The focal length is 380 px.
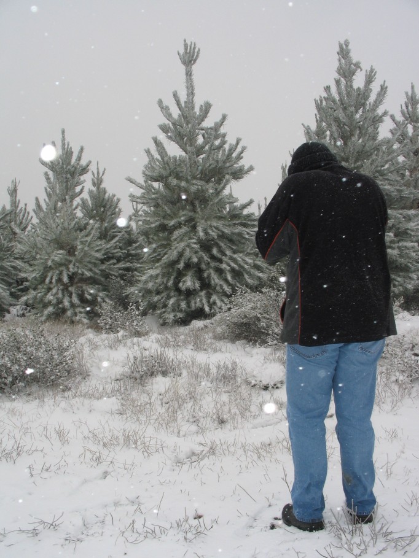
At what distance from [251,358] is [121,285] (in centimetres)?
696

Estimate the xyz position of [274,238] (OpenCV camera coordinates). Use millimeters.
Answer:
(385, -241, 2244)

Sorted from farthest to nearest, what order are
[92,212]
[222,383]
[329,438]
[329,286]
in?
[92,212] → [222,383] → [329,438] → [329,286]

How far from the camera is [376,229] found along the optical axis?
6.93 ft

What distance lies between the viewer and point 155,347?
247 inches

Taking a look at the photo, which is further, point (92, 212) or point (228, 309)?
point (92, 212)

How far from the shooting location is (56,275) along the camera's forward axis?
11.0 m

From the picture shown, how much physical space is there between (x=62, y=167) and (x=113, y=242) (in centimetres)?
329

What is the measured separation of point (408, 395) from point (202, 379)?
99.6 inches

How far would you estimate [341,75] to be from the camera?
41.4 ft

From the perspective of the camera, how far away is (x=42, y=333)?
19.8ft

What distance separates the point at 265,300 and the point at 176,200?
4512mm

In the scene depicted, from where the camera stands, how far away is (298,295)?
211cm

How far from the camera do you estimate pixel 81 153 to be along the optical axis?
1340cm

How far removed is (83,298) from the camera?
11500 millimetres

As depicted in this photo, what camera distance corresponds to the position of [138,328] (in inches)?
312

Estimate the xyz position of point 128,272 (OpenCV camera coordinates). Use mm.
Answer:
(-2827, -235, 13125)

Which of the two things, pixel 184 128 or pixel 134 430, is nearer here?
pixel 134 430

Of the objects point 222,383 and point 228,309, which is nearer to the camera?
point 222,383

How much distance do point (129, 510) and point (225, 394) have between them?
7.78 feet

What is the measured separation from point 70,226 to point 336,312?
11057mm

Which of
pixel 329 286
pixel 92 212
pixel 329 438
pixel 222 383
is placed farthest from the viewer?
pixel 92 212

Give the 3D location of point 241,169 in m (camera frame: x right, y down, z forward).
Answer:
(0.92, -3.15, 10.82)
